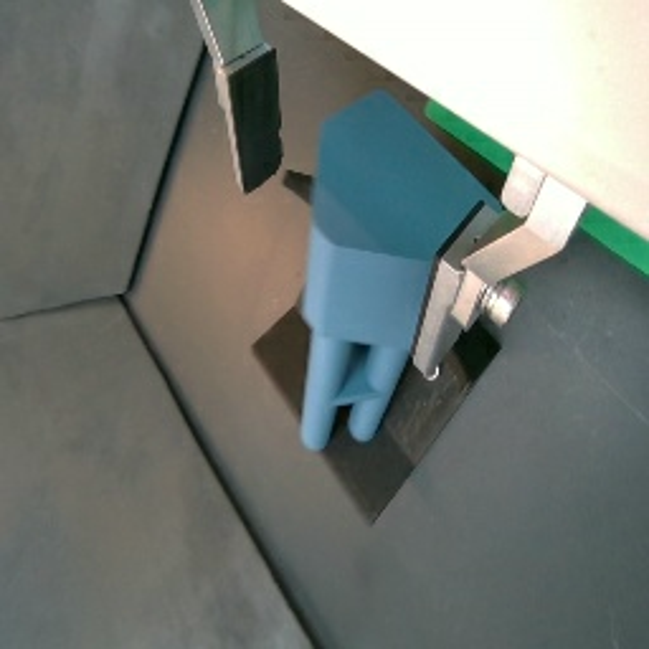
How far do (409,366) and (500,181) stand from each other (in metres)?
0.10

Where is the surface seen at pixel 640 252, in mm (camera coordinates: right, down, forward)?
(122, -21, 148)

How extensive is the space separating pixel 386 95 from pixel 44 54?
1.027 feet

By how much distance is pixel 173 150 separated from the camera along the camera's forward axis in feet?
1.19

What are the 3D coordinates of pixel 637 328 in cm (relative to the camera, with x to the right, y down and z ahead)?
(15.5, 0.1, 18.9)

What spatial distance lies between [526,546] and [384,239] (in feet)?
0.60

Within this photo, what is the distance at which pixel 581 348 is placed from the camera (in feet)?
0.66

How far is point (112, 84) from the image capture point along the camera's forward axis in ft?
1.08

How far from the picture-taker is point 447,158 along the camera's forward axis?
14.5 cm

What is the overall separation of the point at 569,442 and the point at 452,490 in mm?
69

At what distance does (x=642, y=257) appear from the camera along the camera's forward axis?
0.15 meters

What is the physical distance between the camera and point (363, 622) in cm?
29.1

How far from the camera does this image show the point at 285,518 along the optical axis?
0.33 metres

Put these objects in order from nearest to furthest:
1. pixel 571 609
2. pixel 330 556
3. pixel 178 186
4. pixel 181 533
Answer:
pixel 571 609
pixel 330 556
pixel 181 533
pixel 178 186

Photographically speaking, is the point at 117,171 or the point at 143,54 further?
the point at 117,171

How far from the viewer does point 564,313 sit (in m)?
0.20

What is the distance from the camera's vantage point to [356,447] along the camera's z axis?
0.25 m

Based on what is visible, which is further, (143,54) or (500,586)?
(143,54)

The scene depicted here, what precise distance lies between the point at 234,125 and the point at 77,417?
0.33 m

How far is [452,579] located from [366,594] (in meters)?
0.07

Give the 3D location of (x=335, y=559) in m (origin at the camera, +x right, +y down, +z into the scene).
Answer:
(0.014, 0.134, 0.300)

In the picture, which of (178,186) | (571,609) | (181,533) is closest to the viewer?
(571,609)

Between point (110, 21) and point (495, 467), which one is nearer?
point (495, 467)
